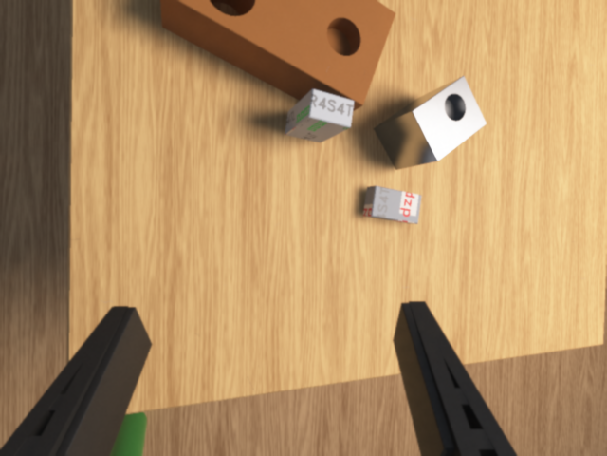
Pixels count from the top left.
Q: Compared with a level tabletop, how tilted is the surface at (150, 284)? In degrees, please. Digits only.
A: 0
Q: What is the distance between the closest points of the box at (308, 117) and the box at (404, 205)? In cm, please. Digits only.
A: 6.3
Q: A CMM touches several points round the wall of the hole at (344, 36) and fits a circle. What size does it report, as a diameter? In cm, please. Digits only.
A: 3.0
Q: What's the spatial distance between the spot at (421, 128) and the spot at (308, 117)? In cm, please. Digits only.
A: 10.0
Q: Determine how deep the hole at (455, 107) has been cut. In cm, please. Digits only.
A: 1.3
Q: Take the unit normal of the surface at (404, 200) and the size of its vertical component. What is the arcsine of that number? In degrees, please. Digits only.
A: 90
